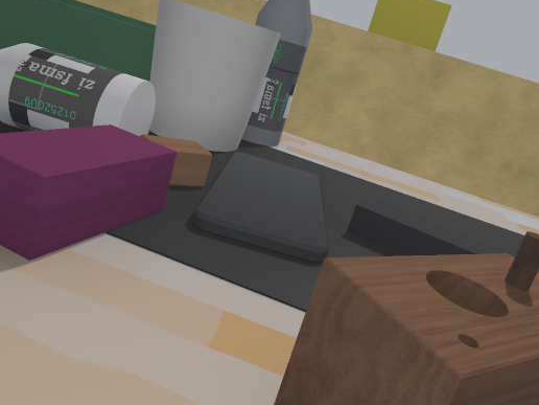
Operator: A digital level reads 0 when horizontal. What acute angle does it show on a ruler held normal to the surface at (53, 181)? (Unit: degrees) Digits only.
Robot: 1
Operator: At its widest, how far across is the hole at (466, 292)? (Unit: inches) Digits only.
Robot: 0.9
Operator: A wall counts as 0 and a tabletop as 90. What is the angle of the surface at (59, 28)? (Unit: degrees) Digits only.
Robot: 0
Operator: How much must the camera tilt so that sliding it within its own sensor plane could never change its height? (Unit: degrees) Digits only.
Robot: 71
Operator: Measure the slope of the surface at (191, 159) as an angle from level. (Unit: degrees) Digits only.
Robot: 90
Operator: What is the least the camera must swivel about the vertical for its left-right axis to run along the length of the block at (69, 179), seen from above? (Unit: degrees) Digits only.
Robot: 66
